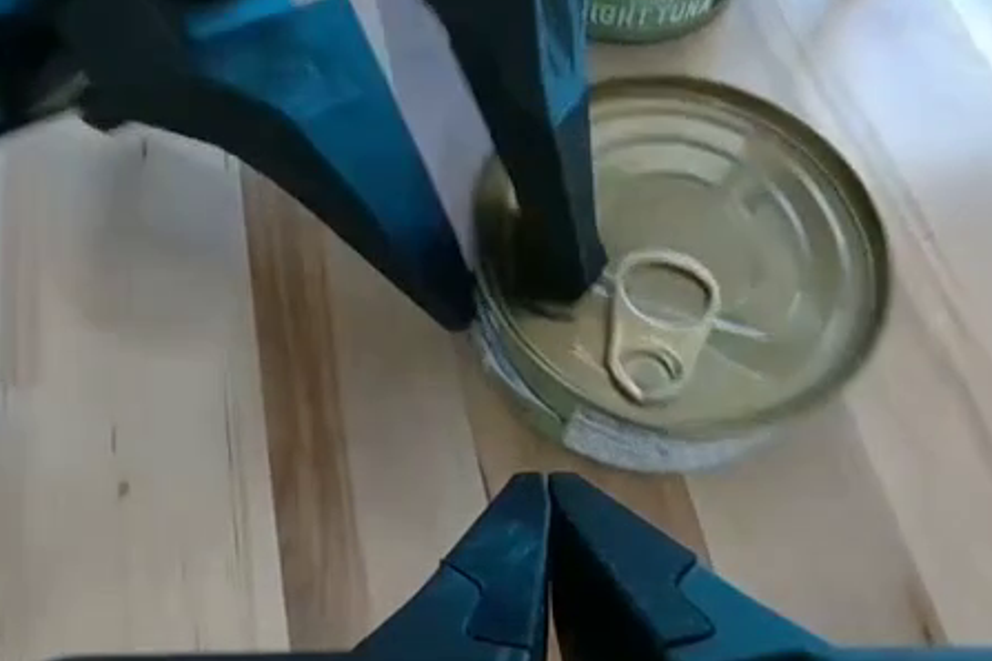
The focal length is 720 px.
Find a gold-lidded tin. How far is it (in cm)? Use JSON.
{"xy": [717, 336], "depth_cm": 15.5}
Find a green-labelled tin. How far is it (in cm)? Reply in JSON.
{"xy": [646, 9], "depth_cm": 20.1}
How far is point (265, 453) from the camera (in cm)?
15.6
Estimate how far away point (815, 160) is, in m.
0.17
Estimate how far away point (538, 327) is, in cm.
15.7
